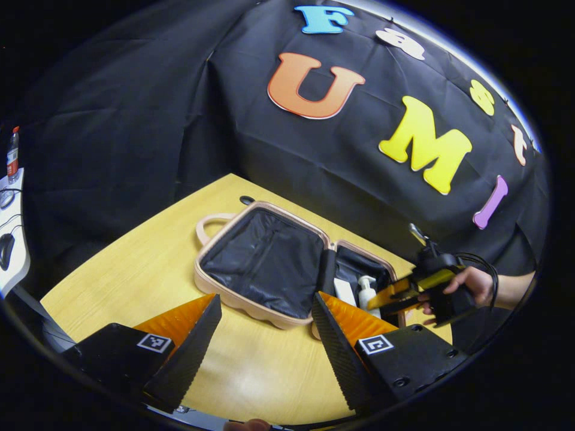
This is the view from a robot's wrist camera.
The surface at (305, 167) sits 63.1 centimeters from the camera.
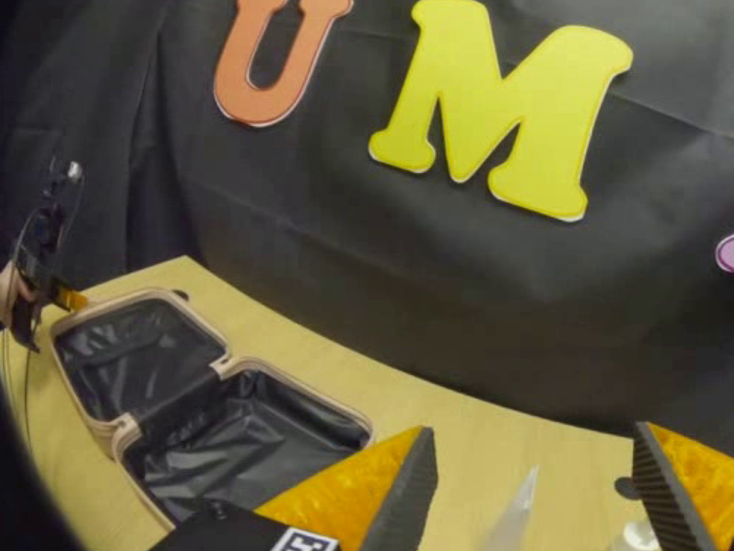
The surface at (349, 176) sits 82.8 centimeters from the camera.
